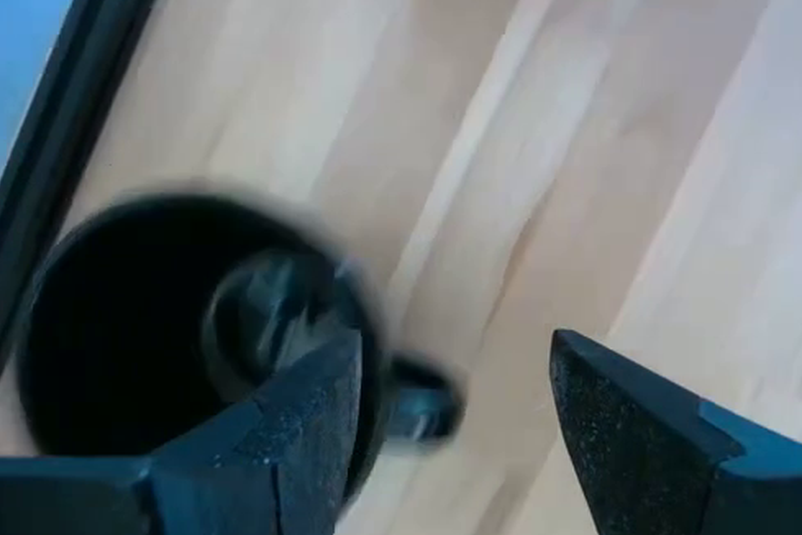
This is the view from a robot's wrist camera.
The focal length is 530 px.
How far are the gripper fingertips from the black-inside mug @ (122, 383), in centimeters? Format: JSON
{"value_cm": 12.6}

